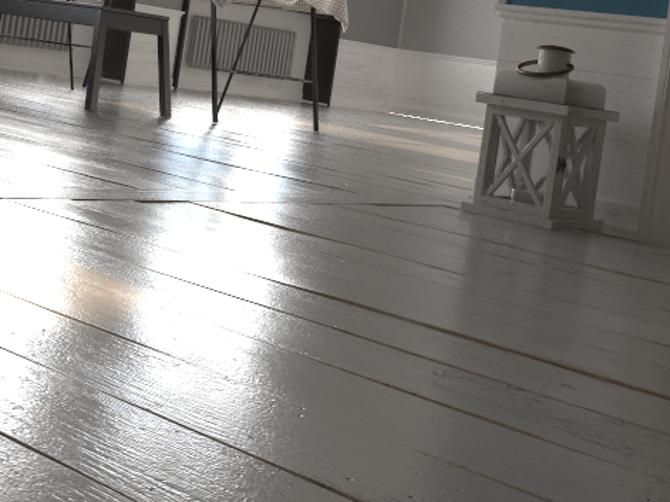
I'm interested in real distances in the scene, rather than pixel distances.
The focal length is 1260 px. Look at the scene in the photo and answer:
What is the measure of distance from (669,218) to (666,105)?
0.99 ft

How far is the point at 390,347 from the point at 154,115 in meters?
4.30

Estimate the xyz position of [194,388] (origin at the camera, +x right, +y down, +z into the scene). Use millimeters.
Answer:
(-138, 133, 1282)

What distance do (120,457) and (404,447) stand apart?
272 millimetres

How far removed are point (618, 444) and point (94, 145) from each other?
275 cm

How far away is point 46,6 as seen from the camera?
5664mm

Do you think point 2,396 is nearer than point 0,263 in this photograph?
Yes

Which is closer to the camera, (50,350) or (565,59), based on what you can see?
(50,350)

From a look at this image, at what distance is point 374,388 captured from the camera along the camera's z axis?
138cm

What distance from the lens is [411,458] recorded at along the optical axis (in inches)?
45.5

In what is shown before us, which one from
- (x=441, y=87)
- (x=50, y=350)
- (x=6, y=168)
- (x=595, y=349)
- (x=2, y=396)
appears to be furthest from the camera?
(x=441, y=87)

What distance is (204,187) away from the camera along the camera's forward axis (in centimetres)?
309

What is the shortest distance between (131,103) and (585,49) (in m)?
3.53

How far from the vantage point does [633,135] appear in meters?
3.45

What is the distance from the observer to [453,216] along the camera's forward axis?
3.24 m

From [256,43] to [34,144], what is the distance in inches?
276

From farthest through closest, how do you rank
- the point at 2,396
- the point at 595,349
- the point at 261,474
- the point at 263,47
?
the point at 263,47 > the point at 595,349 > the point at 2,396 > the point at 261,474

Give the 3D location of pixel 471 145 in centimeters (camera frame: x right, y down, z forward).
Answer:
(79, -61, 730)

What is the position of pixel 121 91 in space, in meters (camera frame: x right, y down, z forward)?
(-1.32, -0.98, 7.77)

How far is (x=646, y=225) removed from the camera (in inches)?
133

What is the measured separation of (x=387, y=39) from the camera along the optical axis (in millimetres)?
11397

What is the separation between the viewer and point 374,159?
4.92 m
